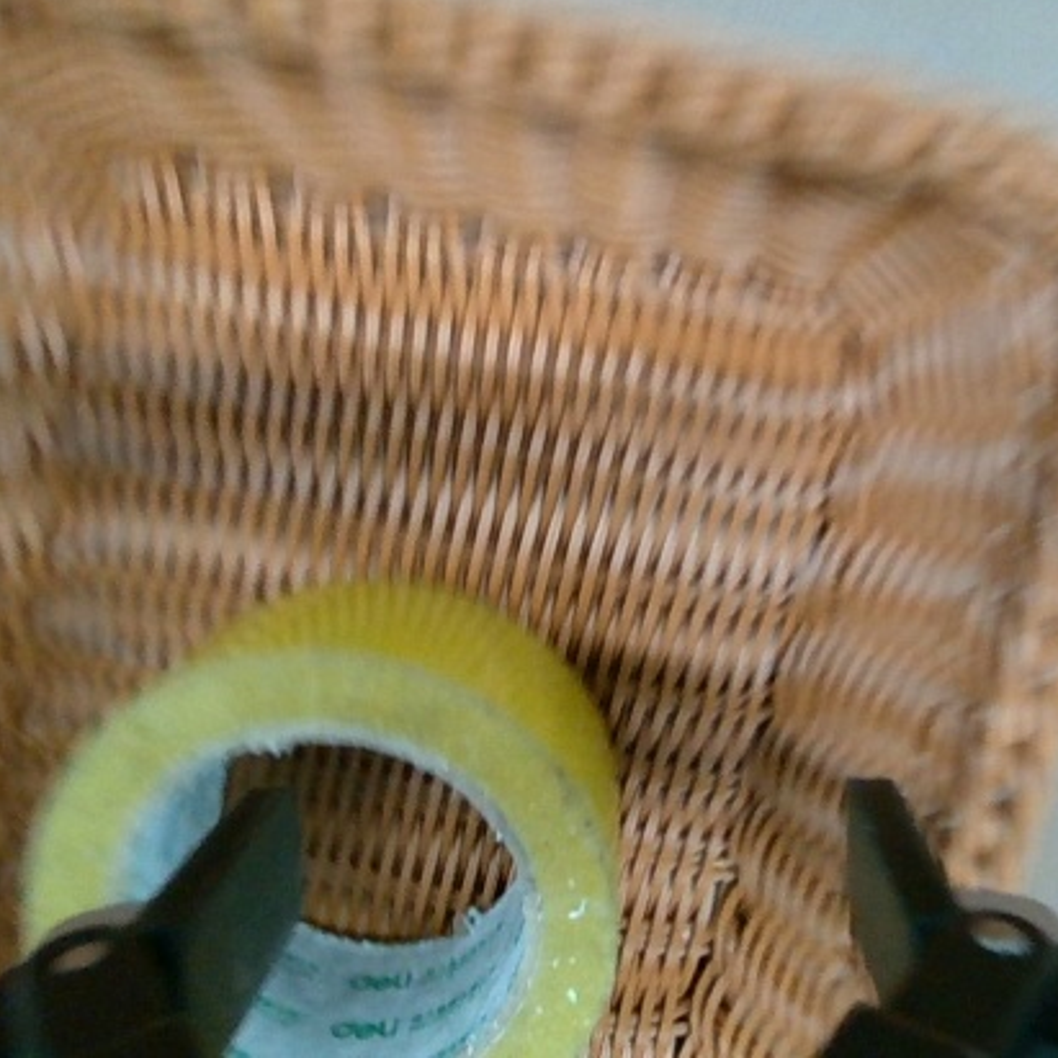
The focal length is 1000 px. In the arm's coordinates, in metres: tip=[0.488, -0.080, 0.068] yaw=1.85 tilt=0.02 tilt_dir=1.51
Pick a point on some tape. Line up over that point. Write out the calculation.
Tape: at (410, 673)
Spot straight below the gripper: (575, 757)
Offset right in the image ≈ -0.028 m
Offset up in the image ≈ 0.018 m
Image right, in the arm's axes = (cos(yaw), sin(yaw)) = (cos(1.85), sin(1.85)) = (-0.276, 0.961)
Image up, in the arm's axes = (-sin(yaw), cos(yaw)) = (-0.961, -0.276)
Move = offset right × image right + offset up × image up = -0.028 × (-0.276, 0.961) + 0.018 × (-0.961, -0.276) = (-0.010, -0.032) m
Target = tip + move = (0.488, -0.080) + (-0.010, -0.032) = (0.478, -0.112) m
Length of the move = √((-0.010)² + (-0.032)²) = 0.034 m
Lined up before moving (within 0.02 m)? 0.034 ≥ 0.02, so no
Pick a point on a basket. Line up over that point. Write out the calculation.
Basket: at (250, 271)
Spot straight below the gripper: (575, 757)
Offset right in the image ≈ -0.070 m
Offset up in the image ≈ 0.091 m
Image right, in the arm's axes = (cos(yaw), sin(yaw)) = (cos(1.85), sin(1.85)) = (-0.276, 0.961)
Image up, in the arm's axes = (-sin(yaw), cos(yaw)) = (-0.961, -0.276)
Move = offset right × image right + offset up × image up = -0.070 × (-0.276, 0.961) + 0.091 × (-0.961, -0.276) = (-0.068, -0.092) m
Target = tip + move = (0.488, -0.080) + (-0.068, -0.092) = (0.420, -0.172) m
Length of the move = √((-0.068)² + (-0.092)²) = 0.114 m
Lined up before moving (within 0.02 m)? 0.114 ≥ 0.02, so no
